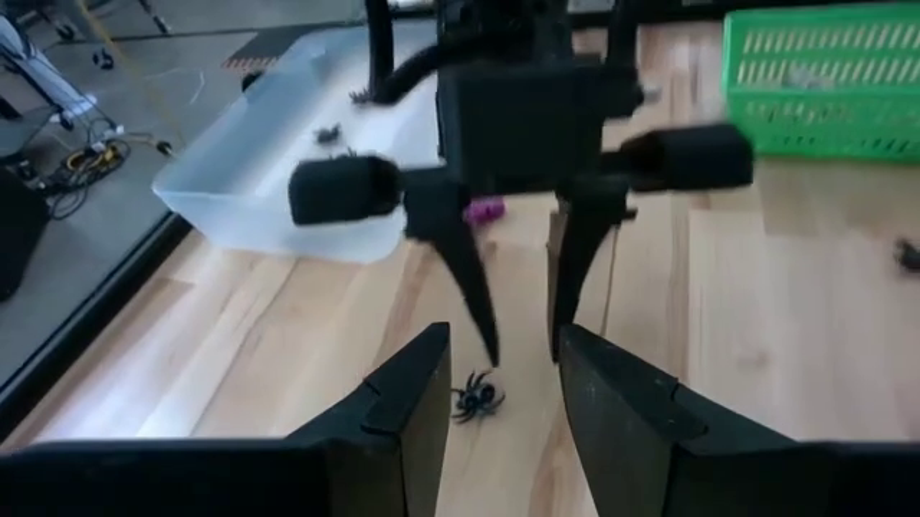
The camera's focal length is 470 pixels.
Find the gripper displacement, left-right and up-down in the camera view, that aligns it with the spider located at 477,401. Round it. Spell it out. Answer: left by zero inches, down by four inches
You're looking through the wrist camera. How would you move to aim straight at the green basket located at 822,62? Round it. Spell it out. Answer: right by ten inches, up by three inches
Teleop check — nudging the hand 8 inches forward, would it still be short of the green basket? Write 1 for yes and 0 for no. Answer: 1
